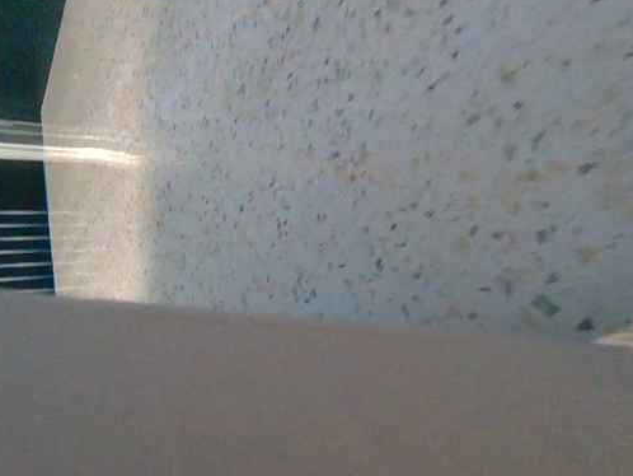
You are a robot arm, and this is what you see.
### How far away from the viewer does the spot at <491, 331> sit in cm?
It's roughly 10 centimeters from the lens.

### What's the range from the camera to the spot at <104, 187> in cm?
About 37 centimeters.

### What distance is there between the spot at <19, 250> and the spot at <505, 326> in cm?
Looks like 71 centimeters.

